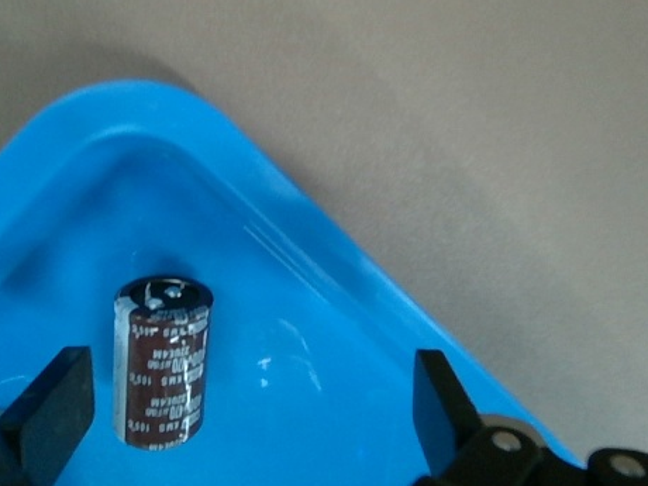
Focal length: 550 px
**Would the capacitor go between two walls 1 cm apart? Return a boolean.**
false

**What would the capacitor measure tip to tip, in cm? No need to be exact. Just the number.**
5

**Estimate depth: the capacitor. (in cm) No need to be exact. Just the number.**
16

